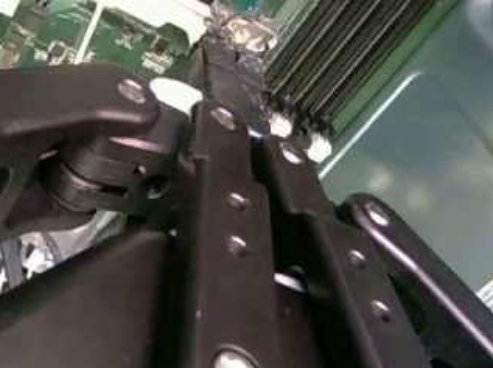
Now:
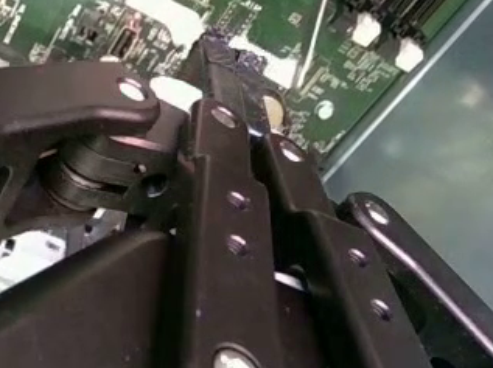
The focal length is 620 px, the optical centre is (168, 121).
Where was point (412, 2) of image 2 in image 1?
[321, 103]
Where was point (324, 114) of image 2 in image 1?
hidden
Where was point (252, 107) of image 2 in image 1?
on the gripper
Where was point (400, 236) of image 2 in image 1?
on the gripper
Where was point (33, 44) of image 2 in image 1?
out of view
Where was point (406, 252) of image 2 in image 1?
on the gripper
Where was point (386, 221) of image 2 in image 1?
on the gripper
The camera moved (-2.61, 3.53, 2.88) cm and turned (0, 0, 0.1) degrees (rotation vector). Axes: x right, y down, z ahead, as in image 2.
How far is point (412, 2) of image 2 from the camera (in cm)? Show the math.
Same point in image 1: (321, 103)
Lens distortion: small
Without the rotation = (321, 103) rotated by (0, 0, -0.1) degrees = (321, 103)
Parallax in y = 103 − 2 = 101 px
Pixels from centre = 103 − 121 = -18 px
Depth = (focal length × move down − pixels from centre × move ahead) ÷ parallax = (620 × 3.53 − (-18) × 2.88) ÷ 101 = (2188.6 − (-51.84)) ÷ 101 = 2240.44 ÷ 101 = 22.2 cm
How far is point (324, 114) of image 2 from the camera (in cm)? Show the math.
Same point in image 1: hidden, so can't triangulate
Depth by eye ≈ 25.5 cm
